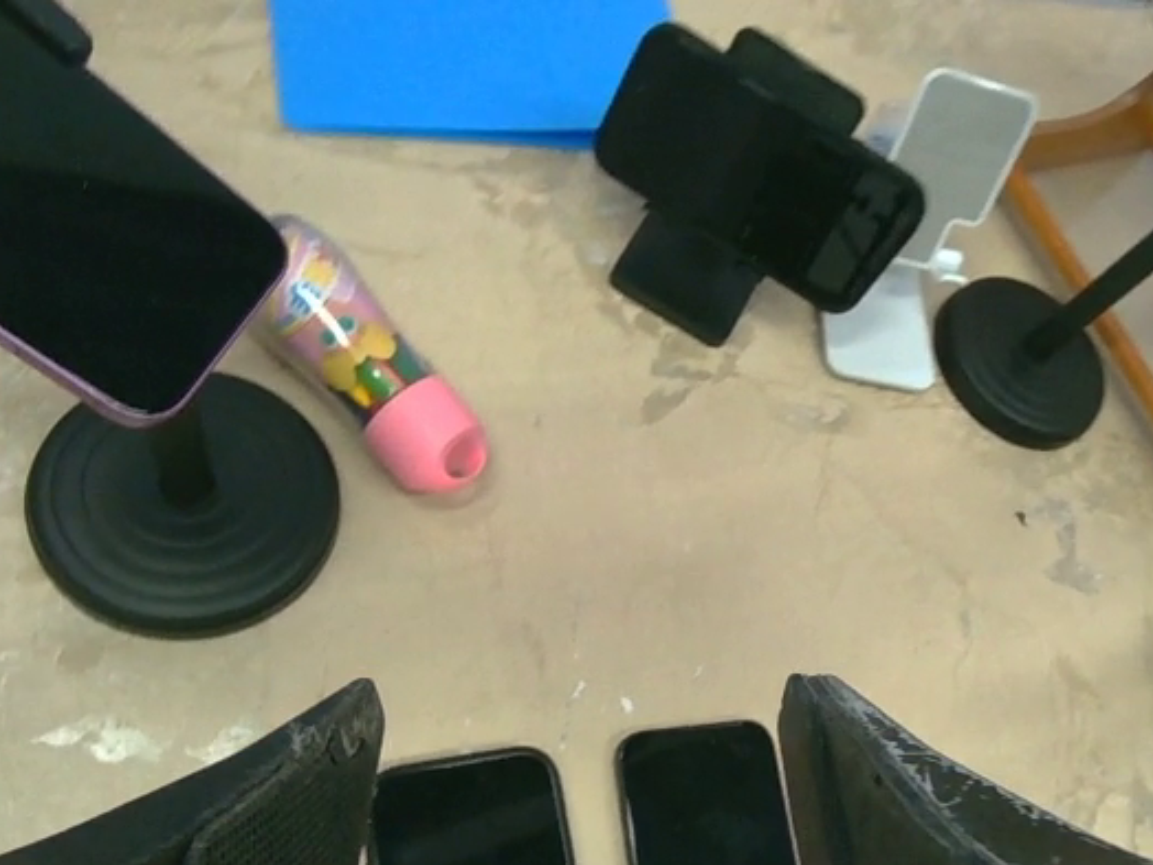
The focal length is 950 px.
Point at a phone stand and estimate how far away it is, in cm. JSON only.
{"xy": [949, 137], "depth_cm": 46.5}
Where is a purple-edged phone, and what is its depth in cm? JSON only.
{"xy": [29, 199], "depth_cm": 21.6}
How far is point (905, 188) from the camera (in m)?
0.43
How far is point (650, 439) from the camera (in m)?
0.46
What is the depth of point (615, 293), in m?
0.48
